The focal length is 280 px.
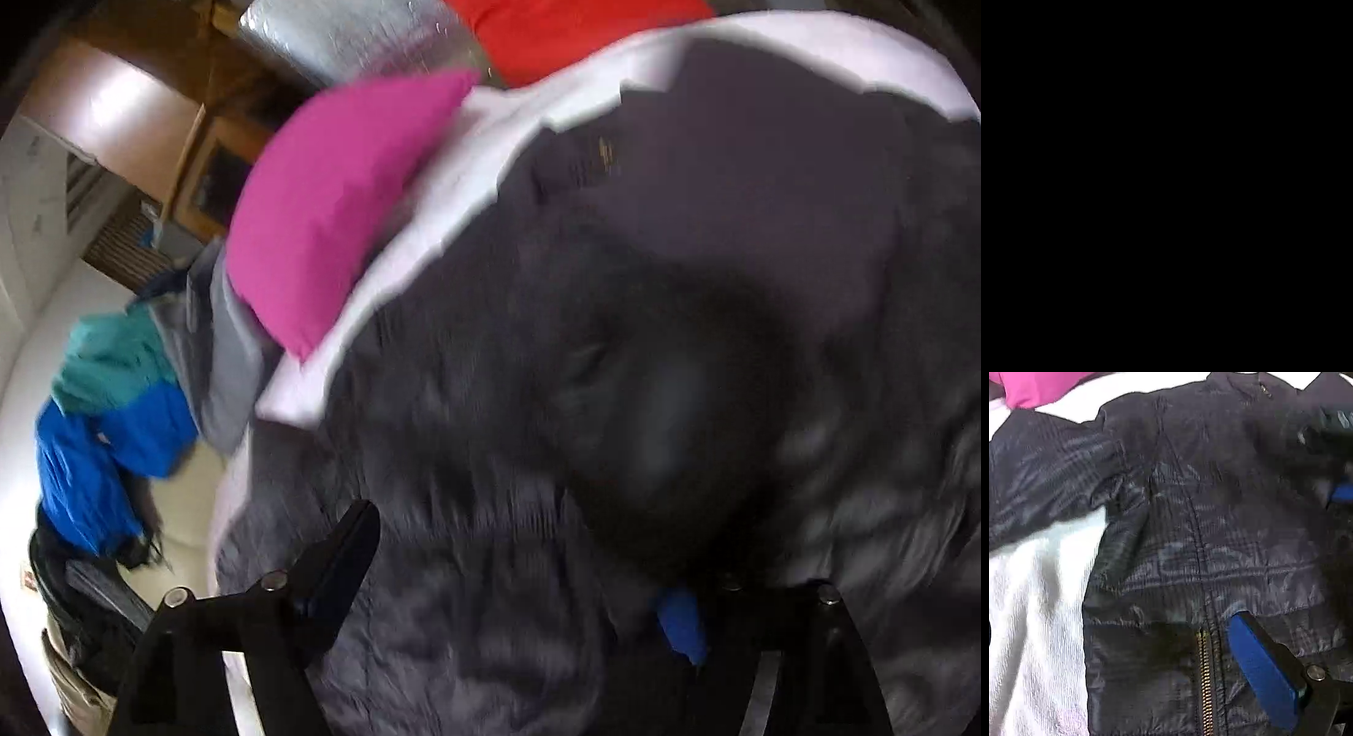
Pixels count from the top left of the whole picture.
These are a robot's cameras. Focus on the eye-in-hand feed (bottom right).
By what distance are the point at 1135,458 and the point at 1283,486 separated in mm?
155

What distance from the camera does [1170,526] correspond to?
0.236 m

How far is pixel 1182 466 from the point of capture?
26.3 cm

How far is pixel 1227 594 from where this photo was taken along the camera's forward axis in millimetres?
213

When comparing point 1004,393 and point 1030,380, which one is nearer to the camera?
point 1030,380

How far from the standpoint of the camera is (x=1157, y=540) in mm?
230

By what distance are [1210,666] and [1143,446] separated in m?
0.211

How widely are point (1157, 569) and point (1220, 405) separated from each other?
0.807 ft

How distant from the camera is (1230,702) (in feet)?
0.566

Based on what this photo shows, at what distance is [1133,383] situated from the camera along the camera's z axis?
0.448 meters

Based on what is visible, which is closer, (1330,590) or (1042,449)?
(1330,590)

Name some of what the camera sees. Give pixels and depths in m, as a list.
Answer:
- dark navy quilted jacket (1199,512): 0.245 m
- white towel (1025,598): 0.227 m

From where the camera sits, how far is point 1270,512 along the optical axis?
10.04 inches

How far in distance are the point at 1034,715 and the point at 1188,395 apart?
42.3cm

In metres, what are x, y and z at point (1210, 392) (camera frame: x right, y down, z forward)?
(0.072, -0.238, 0.371)

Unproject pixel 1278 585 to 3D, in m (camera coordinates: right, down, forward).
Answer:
(0.091, 0.027, 0.220)

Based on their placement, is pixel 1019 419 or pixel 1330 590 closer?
pixel 1330 590

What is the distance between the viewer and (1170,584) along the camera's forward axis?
213 mm
